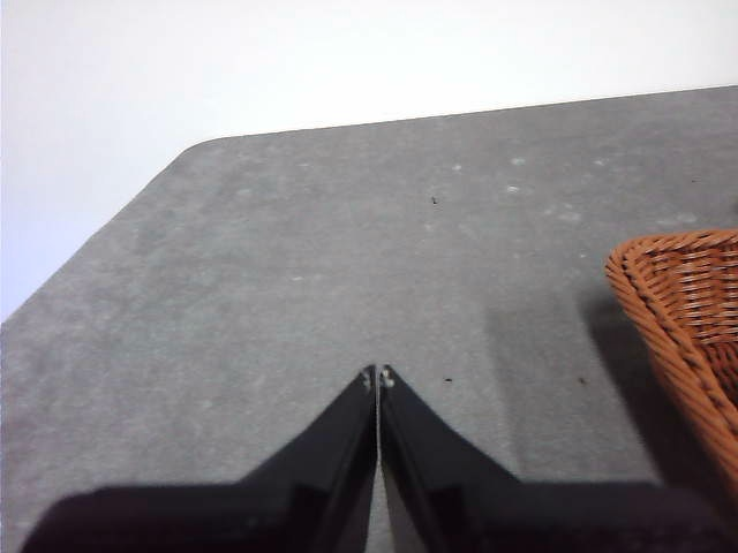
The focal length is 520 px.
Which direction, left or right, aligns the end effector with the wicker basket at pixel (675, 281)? It's right for the wicker basket at pixel (675, 281).
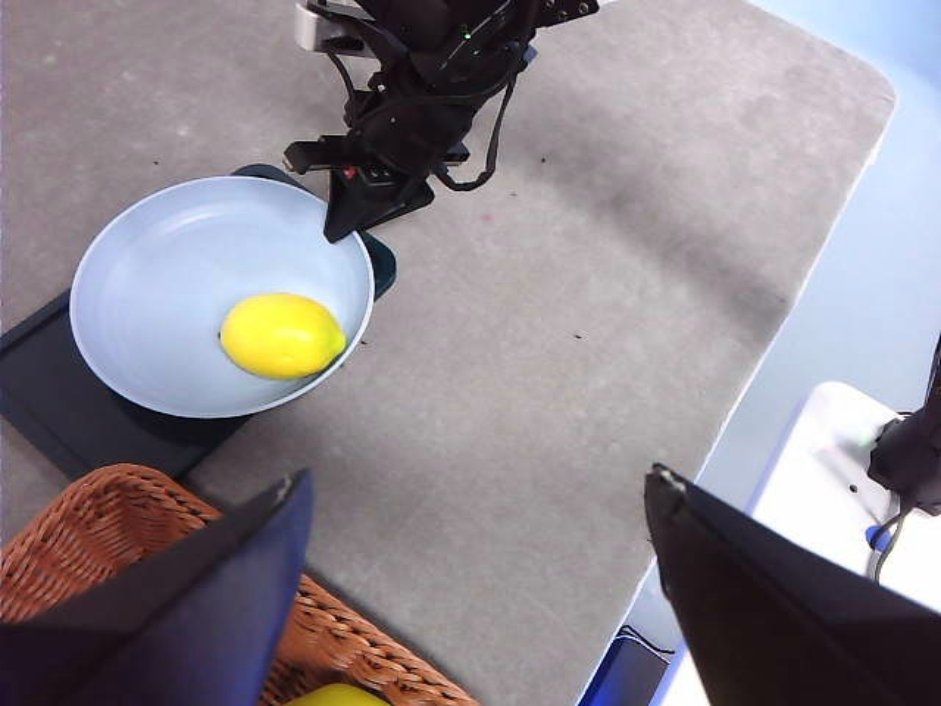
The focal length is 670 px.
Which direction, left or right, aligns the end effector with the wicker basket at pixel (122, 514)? It's left for the wicker basket at pixel (122, 514).
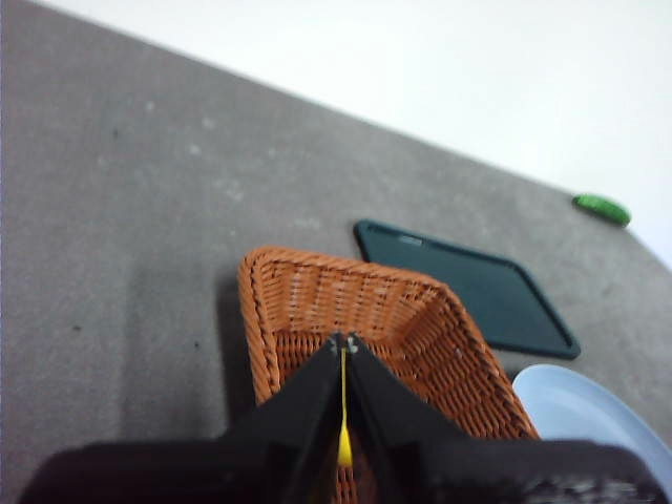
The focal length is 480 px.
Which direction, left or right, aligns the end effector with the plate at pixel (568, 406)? It's right for the plate at pixel (568, 406).
